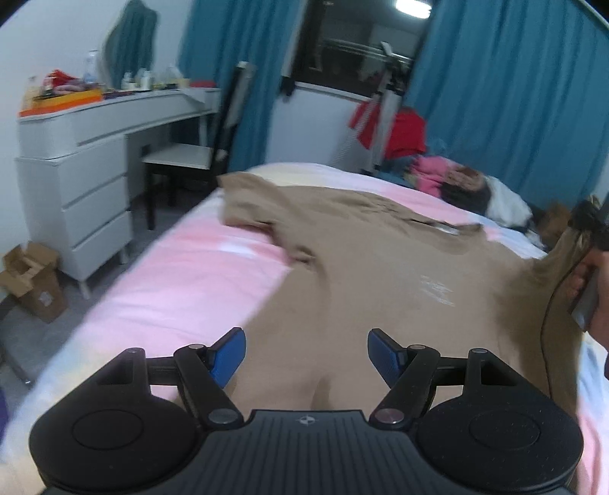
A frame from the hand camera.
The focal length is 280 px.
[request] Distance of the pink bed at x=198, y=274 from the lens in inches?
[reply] roughly 12.7 in
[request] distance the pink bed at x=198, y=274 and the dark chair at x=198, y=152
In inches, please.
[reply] roughly 53.6 in
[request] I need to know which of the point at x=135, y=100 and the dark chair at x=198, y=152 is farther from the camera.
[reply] the dark chair at x=198, y=152
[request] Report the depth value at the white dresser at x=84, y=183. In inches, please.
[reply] roughly 30.3 in
